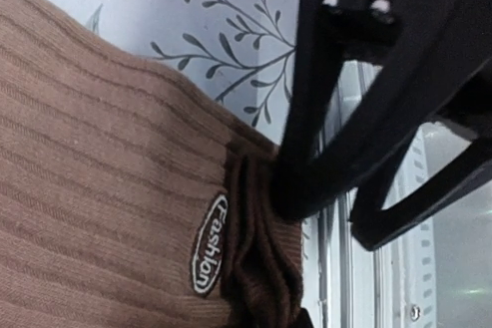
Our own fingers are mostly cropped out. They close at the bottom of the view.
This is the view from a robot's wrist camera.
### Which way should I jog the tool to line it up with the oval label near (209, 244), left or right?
left

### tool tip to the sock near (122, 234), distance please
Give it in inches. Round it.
2 in

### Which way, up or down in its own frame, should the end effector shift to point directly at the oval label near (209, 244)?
up

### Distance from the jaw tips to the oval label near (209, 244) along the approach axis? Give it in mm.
7 mm

